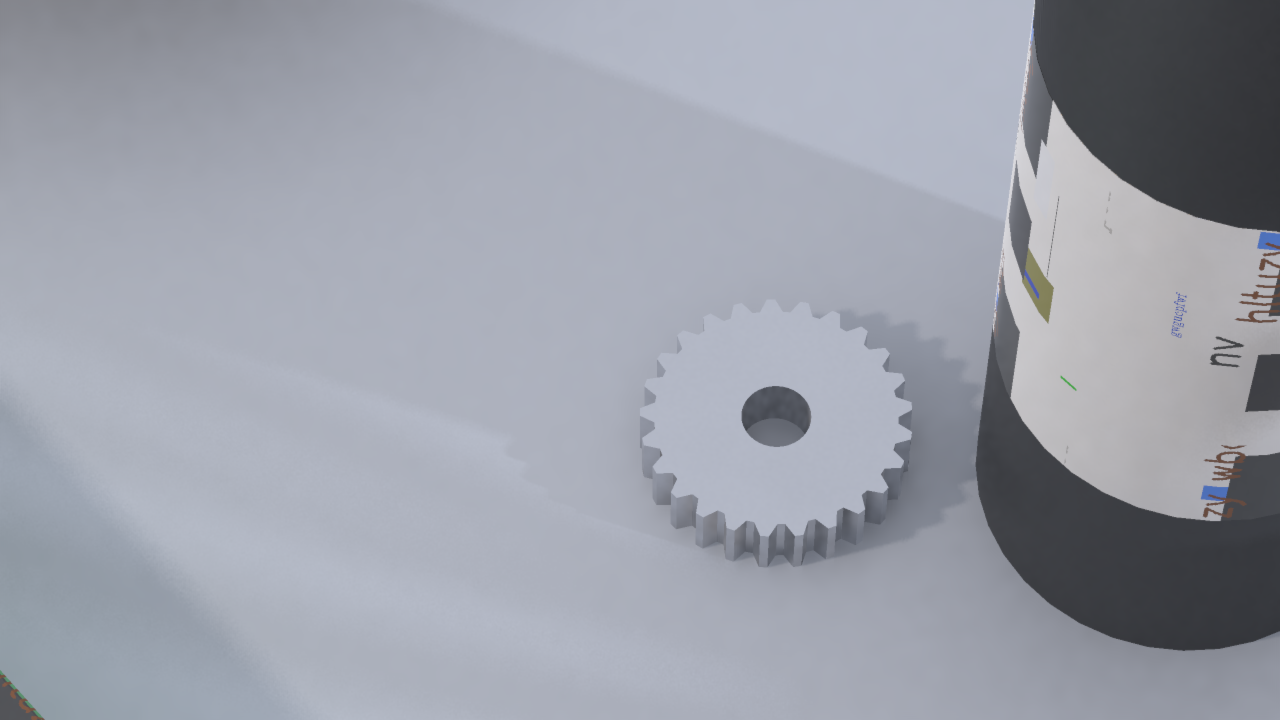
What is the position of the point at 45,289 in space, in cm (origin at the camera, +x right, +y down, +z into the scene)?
(-9.1, -1.1, 68.3)

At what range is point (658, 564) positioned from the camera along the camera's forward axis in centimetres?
65.9

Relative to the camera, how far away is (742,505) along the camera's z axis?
2.141 ft

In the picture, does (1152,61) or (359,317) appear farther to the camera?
(359,317)

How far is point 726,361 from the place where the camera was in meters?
0.665

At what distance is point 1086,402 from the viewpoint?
0.603 m

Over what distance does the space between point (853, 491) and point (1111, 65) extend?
0.423 feet

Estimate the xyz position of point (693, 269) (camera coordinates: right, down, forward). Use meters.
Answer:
(0.008, -0.014, 0.684)

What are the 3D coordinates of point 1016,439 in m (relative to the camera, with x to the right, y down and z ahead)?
(0.053, 0.011, 0.632)

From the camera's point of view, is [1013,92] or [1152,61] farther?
[1013,92]

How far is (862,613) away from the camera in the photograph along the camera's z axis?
655 millimetres

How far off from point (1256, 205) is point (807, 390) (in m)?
0.127

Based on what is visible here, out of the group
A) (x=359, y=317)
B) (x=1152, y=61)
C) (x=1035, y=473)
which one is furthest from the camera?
(x=359, y=317)

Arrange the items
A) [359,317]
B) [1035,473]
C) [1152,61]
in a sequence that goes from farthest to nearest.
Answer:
[359,317] > [1035,473] > [1152,61]

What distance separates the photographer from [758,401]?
0.665 m

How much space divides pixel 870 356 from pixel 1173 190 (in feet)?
0.395

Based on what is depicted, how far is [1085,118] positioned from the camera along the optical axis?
554 millimetres

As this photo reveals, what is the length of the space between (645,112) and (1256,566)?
0.129m

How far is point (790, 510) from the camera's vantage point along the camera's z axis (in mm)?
652

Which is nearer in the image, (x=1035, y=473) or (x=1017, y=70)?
(x=1035, y=473)

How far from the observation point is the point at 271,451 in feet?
2.193

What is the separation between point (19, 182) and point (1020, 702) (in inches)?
6.90

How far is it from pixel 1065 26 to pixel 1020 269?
0.061 meters
